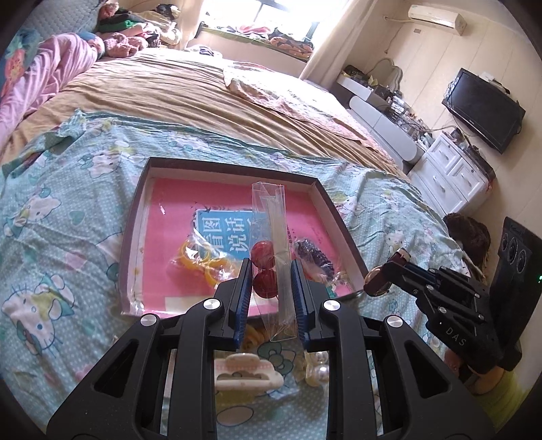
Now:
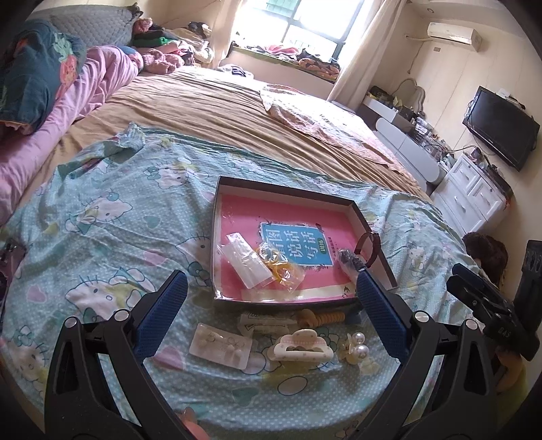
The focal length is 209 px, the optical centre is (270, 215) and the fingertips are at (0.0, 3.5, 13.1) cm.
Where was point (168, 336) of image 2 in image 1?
[87, 354]
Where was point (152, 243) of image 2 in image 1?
[74, 243]
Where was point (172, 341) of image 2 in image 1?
[91, 359]
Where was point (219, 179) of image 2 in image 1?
[149, 160]
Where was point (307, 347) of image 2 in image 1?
[247, 373]
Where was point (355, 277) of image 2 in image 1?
[316, 274]
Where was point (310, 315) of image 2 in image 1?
[252, 332]
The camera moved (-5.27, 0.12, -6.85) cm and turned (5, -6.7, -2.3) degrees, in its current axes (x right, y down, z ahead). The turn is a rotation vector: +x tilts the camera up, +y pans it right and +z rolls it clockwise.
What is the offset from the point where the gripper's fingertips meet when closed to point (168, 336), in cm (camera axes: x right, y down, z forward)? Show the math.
Match in image 1: (87, 354)
Lens distortion: too large to triangulate
Depth ≈ 18.0 cm
Right of the camera ≈ -11.1 cm
Down from the camera ≈ 13.1 cm
From the fingertips = (right, down, depth) − fingertips = (-11.1, 13.1, 18.0) − (0.0, 3.5, 13.1) = (-11.1, 9.6, 4.9) cm
Between the fingers? no
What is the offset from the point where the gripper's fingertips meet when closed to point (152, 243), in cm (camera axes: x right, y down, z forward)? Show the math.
Match in image 1: (74, 243)
Lens distortion: too large to triangulate
Depth ≈ 26.1 cm
Right of the camera ≈ -16.8 cm
Down from the camera ≈ 4.0 cm
From the fingertips = (right, down, depth) − fingertips = (-16.8, 4.0, 26.1) − (0.0, 3.5, 13.1) = (-16.8, 0.5, 13.0) cm
Between the fingers? no
